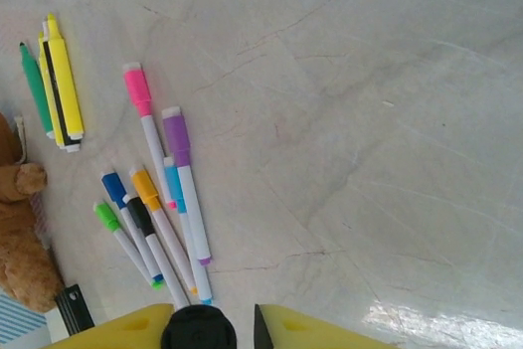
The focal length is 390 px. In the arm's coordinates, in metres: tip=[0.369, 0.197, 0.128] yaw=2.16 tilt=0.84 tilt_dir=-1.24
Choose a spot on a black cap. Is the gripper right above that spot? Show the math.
Black cap: pixel (198, 339)
Spot straight below the gripper: (412, 207)
Offset right in the image ~ 0.010 m (measured parallel to the ground, though from here the point appears left of the landing spot)
Offset up in the image ~ 0.009 m (measured parallel to the ground, though from here the point appears below the landing spot)
Image right, in the arm's axes = (cos(yaw), sin(yaw)) = (cos(2.16), sin(2.16)) = (-0.556, 0.831)
Image up, in the arm's axes = (-sin(yaw), cos(yaw)) = (-0.831, -0.556)
Move = offset right * image right + offset up * image up = 0.010 * (-0.556, 0.831) + 0.009 * (-0.831, -0.556) = (-0.013, 0.003) m
Goal = tip + move = (0.369, 0.197) + (-0.013, 0.003) = (0.356, 0.200) m
Length of the move = sqrt((-0.013)**2 + 0.003**2) = 0.013 m
Lined up (within 0.02 m)? 0.013 < 0.02, so yes
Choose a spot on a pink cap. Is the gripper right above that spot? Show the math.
Pink cap: pixel (137, 90)
Spot straight below the gripper: (412, 207)
Offset right in the image ~ -0.195 m
Offset up in the image ~ 0.044 m
Image right, in the arm's axes = (cos(yaw), sin(yaw)) = (cos(2.16), sin(2.16)) = (-0.556, 0.831)
Image up, in the arm's axes = (-sin(yaw), cos(yaw)) = (-0.831, -0.556)
Move = offset right * image right + offset up * image up = -0.195 * (-0.556, 0.831) + 0.044 * (-0.831, -0.556) = (0.072, -0.187) m
Goal = tip + move = (0.369, 0.197) + (0.072, -0.187) = (0.441, 0.010) m
Length of the move = sqrt(0.072**2 + (-0.187)**2) = 0.200 m
Lined up (within 0.02 m)? 0.200 >= 0.02, so no
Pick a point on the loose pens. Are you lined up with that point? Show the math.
Loose pens: pixel (157, 220)
Spot straight below the gripper: (412, 207)
Offset right in the image ~ -0.189 m
Offset up in the image ~ -0.058 m
Image right, in the arm's axes = (cos(yaw), sin(yaw)) = (cos(2.16), sin(2.16)) = (-0.556, 0.831)
Image up, in the arm's axes = (-sin(yaw), cos(yaw)) = (-0.831, -0.556)
Move = offset right * image right + offset up * image up = -0.189 * (-0.556, 0.831) + (-0.058) * (-0.831, -0.556) = (0.153, -0.125) m
Goal = tip + move = (0.369, 0.197) + (0.153, -0.125) = (0.522, 0.072) m
Length of the move = sqrt(0.153**2 + (-0.125)**2) = 0.198 m
Lined up (within 0.02 m)? 0.198 >= 0.02, so no
